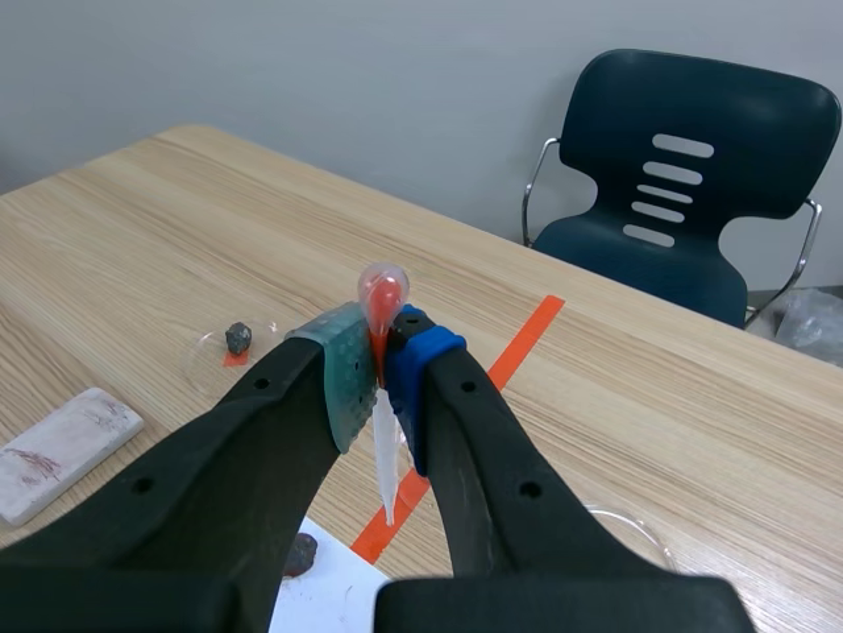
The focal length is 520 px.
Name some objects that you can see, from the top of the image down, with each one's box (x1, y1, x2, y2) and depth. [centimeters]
- dark green chair: [522, 50, 840, 327], 97.1 cm
- clear plastic bag: [775, 289, 843, 367], 138.3 cm
- red tape strip: [352, 297, 564, 564], 35.2 cm
- clear glass dish: [183, 318, 286, 402], 45.8 cm
- dark rock: [225, 322, 252, 355], 46.7 cm
- white rectangular block: [0, 388, 142, 526], 37.6 cm
- dark rock: [283, 533, 317, 578], 32.8 cm

